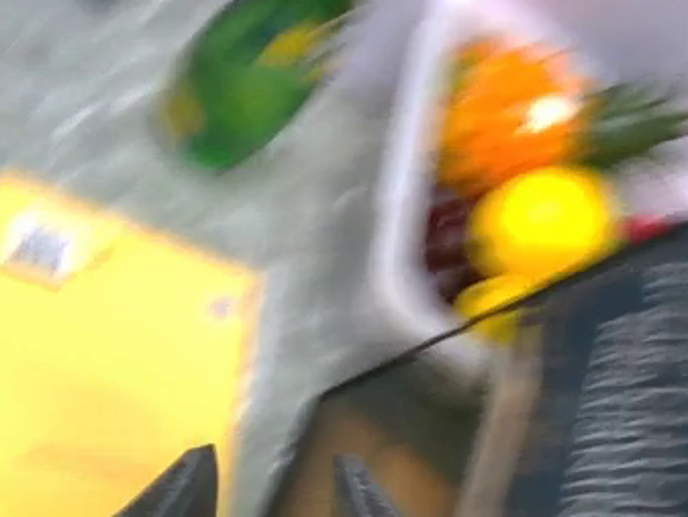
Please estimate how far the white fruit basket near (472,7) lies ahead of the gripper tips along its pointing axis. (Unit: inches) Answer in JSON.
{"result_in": 16.2}
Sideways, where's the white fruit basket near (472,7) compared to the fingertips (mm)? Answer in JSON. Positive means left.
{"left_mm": -106}
